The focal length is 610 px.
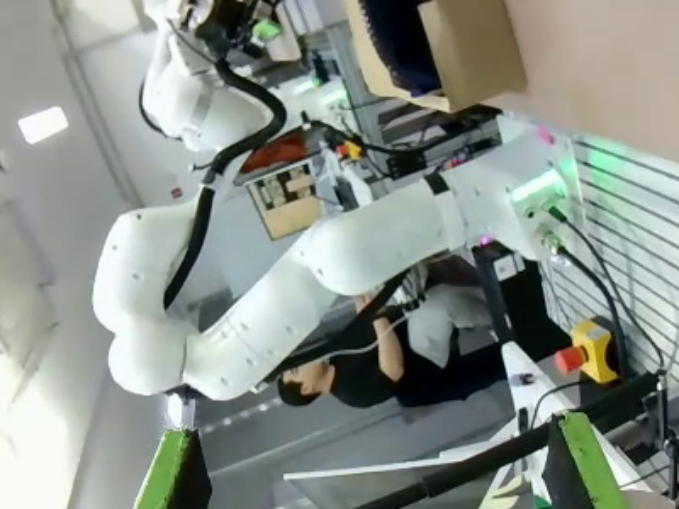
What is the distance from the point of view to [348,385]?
9.439 feet

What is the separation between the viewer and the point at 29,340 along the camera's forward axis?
9.530ft

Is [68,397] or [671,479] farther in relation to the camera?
[68,397]

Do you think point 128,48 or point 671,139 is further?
point 128,48

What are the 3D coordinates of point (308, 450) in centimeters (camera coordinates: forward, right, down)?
(410.8, -21.6, 134.3)

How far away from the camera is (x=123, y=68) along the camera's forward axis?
5.60 metres

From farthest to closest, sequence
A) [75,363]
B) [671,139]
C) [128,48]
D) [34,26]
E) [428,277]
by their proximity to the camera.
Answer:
1. [128,48]
2. [34,26]
3. [75,363]
4. [428,277]
5. [671,139]

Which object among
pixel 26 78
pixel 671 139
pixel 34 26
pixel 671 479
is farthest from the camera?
pixel 34 26

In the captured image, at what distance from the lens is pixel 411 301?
258.4 cm

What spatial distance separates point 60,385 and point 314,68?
210.5 cm

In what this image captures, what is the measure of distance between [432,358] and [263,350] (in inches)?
84.08

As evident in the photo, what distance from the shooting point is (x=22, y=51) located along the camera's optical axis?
4.18m

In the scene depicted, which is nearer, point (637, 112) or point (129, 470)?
point (637, 112)

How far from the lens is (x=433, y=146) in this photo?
97.63 inches

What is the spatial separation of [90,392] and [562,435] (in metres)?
3.69

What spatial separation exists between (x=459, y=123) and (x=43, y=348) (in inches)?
95.05

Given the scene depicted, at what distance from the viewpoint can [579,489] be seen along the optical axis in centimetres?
10.7

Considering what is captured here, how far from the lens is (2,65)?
12.113 ft

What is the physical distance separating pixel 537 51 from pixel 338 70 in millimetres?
1926

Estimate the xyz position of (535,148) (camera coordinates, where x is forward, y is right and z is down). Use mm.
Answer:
(879, 290, -159)

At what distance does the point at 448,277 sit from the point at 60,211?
2706mm

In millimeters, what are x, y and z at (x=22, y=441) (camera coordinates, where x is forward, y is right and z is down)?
(2482, -1446, 842)

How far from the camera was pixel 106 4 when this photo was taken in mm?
5383
